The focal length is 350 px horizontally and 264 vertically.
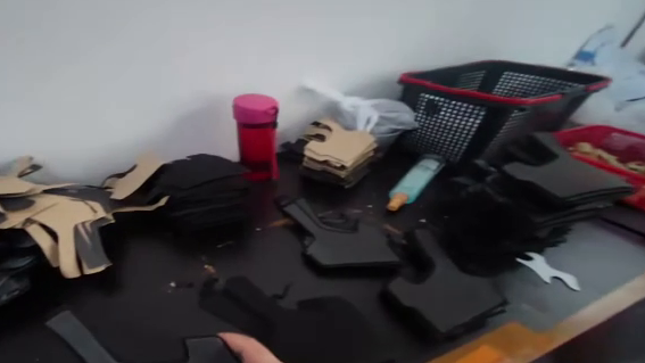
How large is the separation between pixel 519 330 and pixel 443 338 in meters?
0.09

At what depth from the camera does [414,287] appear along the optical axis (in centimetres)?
42.1

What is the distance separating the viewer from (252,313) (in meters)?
0.35

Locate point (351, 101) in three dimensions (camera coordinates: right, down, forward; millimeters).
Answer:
(49, -202, 749)

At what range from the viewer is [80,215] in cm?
41.1

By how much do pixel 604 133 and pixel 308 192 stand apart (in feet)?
2.10

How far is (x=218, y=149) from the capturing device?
26.96 inches

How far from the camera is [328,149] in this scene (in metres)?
0.66

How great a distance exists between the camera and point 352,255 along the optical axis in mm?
470

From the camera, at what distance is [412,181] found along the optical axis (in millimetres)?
665

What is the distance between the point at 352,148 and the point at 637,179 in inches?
17.71

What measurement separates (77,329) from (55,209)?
0.820ft

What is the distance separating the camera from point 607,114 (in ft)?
3.22

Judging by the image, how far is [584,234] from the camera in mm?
615

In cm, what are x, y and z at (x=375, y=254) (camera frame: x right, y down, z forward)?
(6.8, 12.7, 47.5)

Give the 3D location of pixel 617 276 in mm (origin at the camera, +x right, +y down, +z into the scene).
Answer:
(380, 169, 537)
